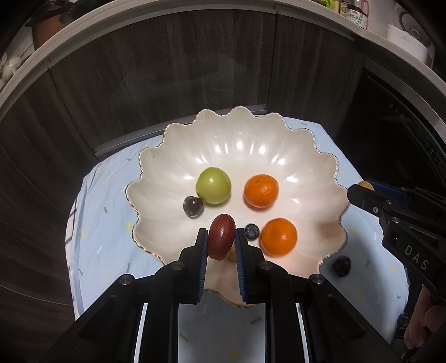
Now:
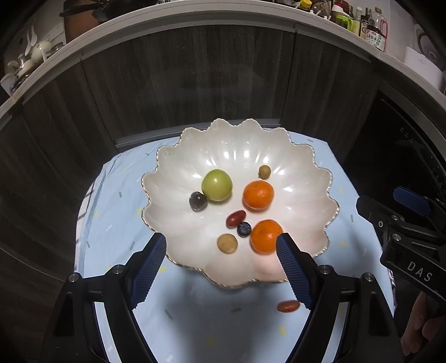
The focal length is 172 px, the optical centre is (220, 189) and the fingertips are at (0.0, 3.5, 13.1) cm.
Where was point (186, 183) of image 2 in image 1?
[177, 187]
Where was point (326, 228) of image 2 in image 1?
[340, 218]
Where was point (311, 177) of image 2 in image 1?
[314, 164]
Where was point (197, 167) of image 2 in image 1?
[187, 168]
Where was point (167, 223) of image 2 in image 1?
[161, 238]
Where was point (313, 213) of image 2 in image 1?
[323, 203]
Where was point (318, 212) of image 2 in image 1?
[329, 202]
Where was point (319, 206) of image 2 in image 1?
[329, 195]
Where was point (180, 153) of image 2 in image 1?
[166, 154]
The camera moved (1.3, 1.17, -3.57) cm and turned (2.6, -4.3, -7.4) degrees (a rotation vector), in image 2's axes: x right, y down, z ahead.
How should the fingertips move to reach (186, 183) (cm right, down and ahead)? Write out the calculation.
Same point in image 1: (177, 187)
Lens distortion: small
Without the rotation = (177, 187) rotated by (-2.6, 4.3, 7.4) degrees = (191, 190)
Parallax in y = 190 - 183 = 7 px, too small to triangulate
Estimated depth ≈ 29.5 cm
Right of the camera ≈ -6.0 cm
Down from the camera ≈ -1.2 cm
Offset = (right, down, depth) - fingertips = (-6.0, -1.2, 29.5) - (0.0, 3.5, 13.1) = (-6.0, -4.7, 16.4) cm
Between the fingers? no
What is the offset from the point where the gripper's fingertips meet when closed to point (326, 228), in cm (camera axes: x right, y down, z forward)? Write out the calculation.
Same point in image 1: (340, 218)
Lens distortion: too large to triangulate
Estimated depth ≈ 19.3 cm
Right of the camera ≈ 14.0 cm
Down from the camera ≈ 5.1 cm
Offset = (right, down, depth) - fingertips = (14.0, 5.1, 19.3) - (0.0, 3.5, 13.1) = (14.0, 1.6, 6.2) cm
Between the fingers? no
